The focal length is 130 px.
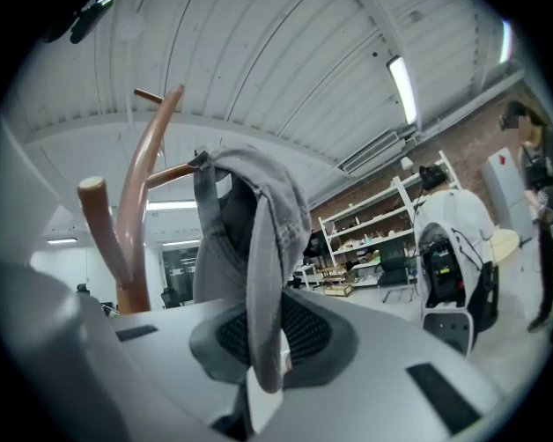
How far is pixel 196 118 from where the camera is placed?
1056mm

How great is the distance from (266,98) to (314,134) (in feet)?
3.108

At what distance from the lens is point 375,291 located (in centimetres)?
209.9

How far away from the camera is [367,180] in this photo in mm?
2714

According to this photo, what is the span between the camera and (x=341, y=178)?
3273mm

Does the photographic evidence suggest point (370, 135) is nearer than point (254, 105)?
No

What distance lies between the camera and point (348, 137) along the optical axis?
1.923 metres

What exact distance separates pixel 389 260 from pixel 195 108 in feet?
11.149

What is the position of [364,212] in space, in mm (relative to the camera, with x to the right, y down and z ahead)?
(2017, -194, 2733)

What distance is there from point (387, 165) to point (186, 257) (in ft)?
21.351

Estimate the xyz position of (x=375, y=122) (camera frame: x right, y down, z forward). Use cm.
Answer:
(164.4, -164.2, 160.2)

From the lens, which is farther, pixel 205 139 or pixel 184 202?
pixel 184 202

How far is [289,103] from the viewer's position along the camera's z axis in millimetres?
1233

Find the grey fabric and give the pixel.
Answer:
[250, 232]

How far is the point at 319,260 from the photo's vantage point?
12.535 feet

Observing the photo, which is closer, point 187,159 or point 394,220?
point 187,159

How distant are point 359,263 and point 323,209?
5.950 ft

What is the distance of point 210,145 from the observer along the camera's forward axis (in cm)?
150.9
